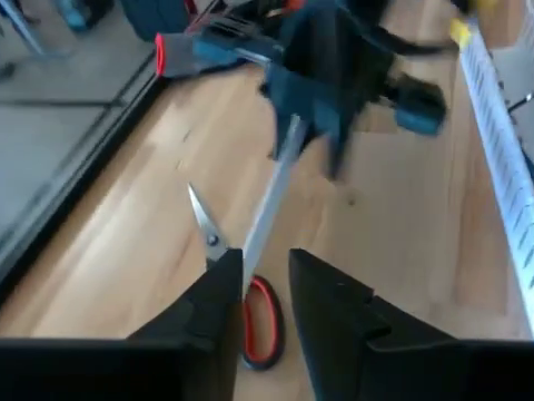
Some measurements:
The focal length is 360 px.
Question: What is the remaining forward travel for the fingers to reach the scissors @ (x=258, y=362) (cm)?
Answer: 10.3 cm

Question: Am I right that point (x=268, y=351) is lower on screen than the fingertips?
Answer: yes

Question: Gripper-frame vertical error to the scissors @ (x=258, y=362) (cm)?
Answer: down by 13.6 cm

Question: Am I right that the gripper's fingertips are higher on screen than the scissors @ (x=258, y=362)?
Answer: yes

